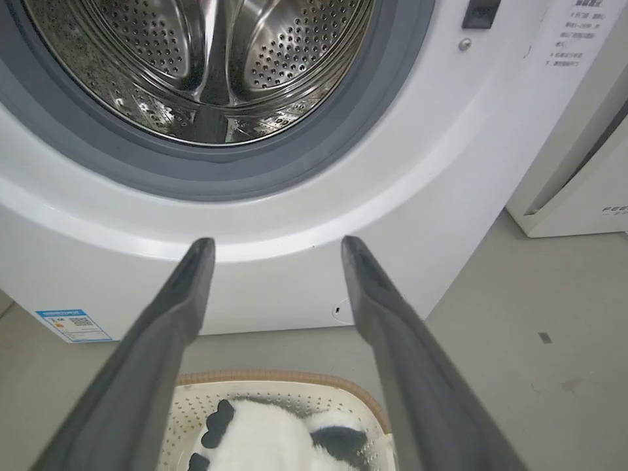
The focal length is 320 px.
| distance between the spot at pixel x=79, y=278 and the plush toy at x=275, y=437 | 301 mm |
| distance between the spot at pixel x=14, y=148 and the spot at pixel x=547, y=165 | 832 mm |
| distance between the spot at pixel x=75, y=330 and the spot at pixel x=114, y=190 | 306 mm |
| distance between the spot at pixel x=596, y=94 and the spot at pixel x=275, y=363 | 691 mm |
